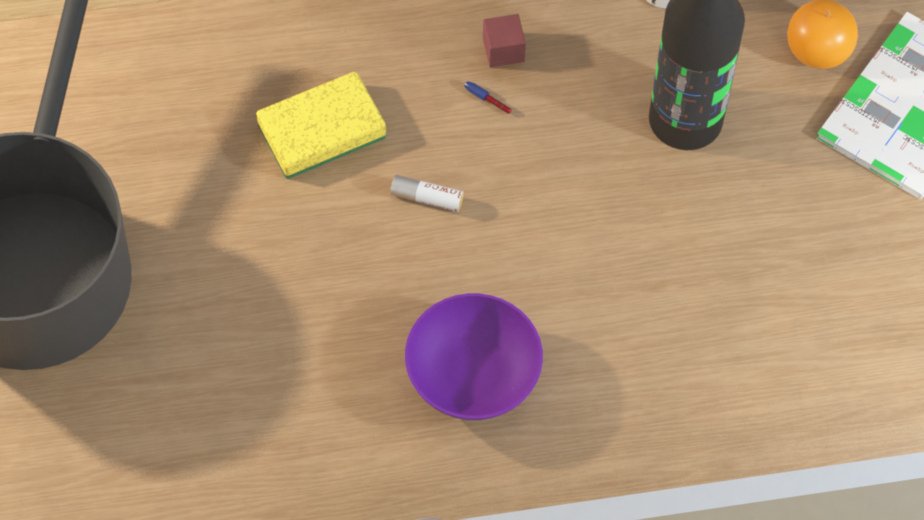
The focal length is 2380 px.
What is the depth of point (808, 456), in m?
2.25
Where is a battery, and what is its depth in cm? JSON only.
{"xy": [426, 193], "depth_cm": 235.7}
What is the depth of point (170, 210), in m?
2.37
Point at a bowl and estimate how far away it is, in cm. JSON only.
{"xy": [473, 356], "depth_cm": 229.4}
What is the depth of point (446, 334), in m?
2.30
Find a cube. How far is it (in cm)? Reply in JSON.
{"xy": [504, 40], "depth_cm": 241.9}
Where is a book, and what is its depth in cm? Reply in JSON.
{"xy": [886, 111], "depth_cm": 241.7}
